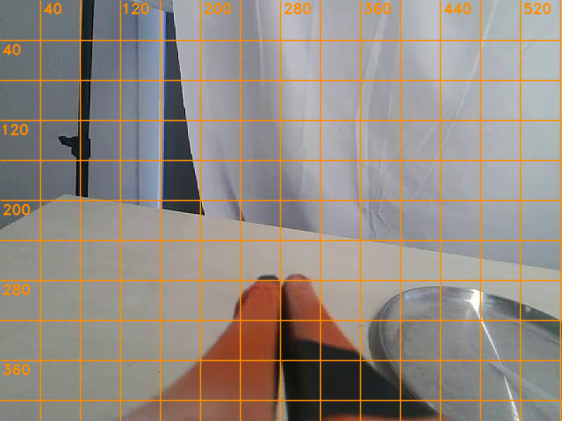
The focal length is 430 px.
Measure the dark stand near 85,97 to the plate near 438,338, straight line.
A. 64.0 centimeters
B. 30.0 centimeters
A. 64.0 centimeters
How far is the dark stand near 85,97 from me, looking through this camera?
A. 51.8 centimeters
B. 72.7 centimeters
B. 72.7 centimeters
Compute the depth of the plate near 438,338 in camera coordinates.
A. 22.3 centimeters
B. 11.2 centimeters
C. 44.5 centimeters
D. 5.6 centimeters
C. 44.5 centimeters
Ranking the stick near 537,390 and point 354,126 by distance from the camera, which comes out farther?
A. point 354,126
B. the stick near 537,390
A. point 354,126
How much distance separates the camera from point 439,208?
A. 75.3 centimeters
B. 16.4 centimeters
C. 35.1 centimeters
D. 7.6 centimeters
A. 75.3 centimeters
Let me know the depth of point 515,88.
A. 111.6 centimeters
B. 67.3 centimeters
B. 67.3 centimeters
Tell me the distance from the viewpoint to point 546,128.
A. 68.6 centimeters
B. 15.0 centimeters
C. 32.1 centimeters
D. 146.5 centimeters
A. 68.6 centimeters
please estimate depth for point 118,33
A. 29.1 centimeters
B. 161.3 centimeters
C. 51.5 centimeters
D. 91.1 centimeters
D. 91.1 centimeters
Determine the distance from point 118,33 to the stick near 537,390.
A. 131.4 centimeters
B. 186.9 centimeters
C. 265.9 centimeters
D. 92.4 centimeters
D. 92.4 centimeters
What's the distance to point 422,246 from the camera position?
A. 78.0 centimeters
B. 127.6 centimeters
A. 78.0 centimeters
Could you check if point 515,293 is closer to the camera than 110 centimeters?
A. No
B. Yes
B. Yes
